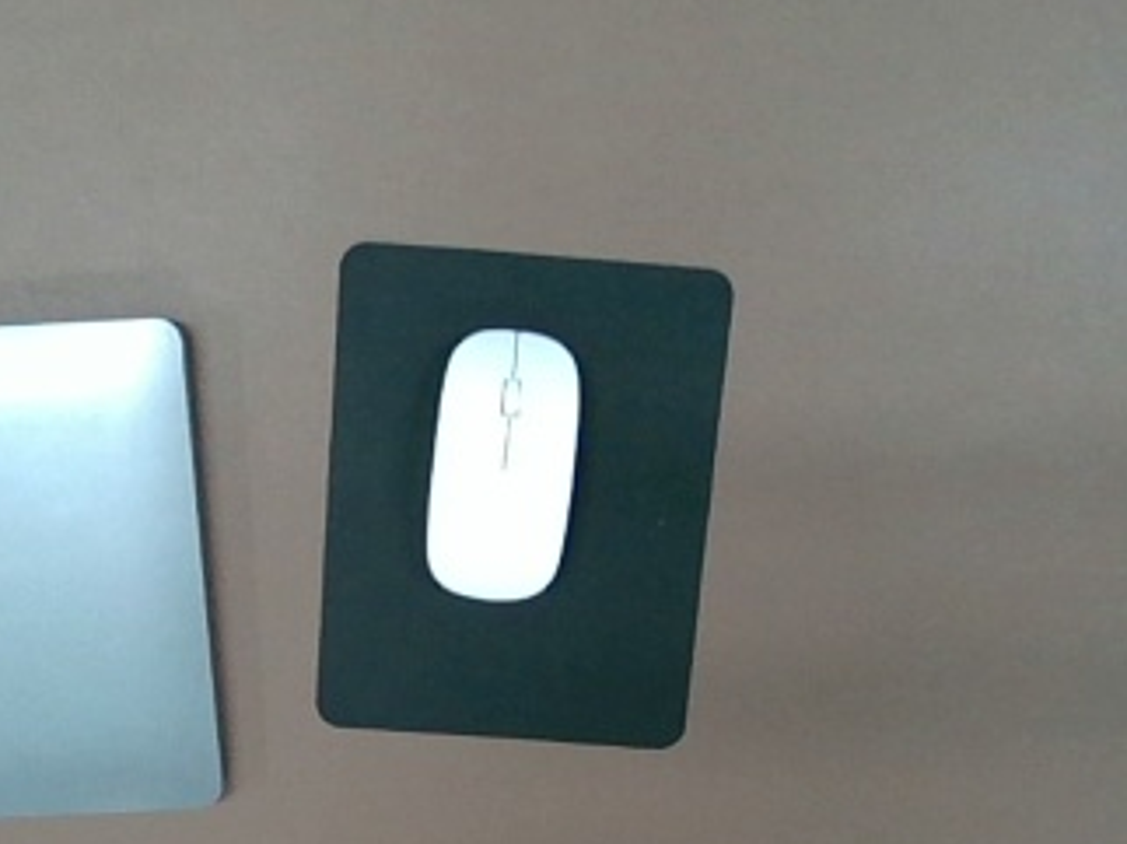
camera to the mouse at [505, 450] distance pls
558mm or so.
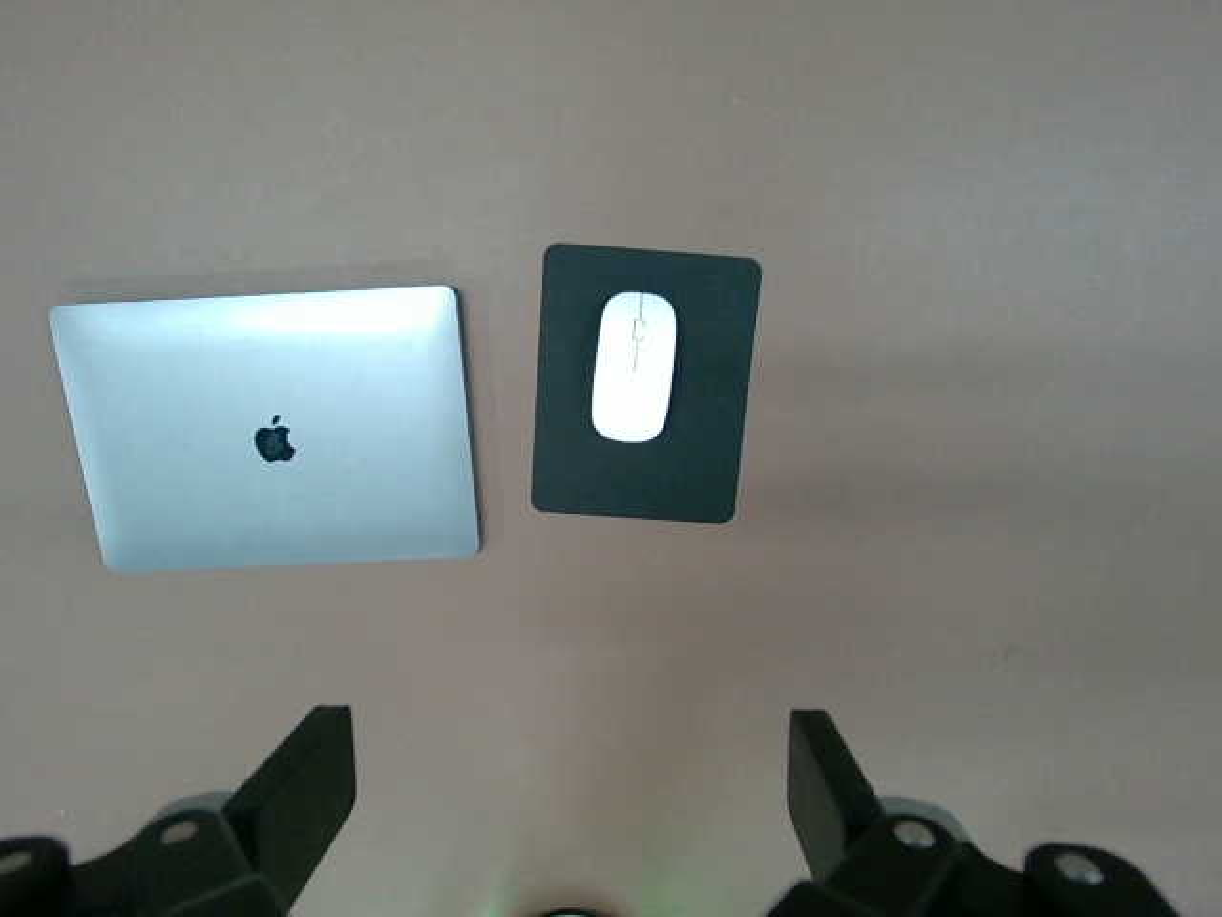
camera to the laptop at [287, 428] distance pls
572mm or so.
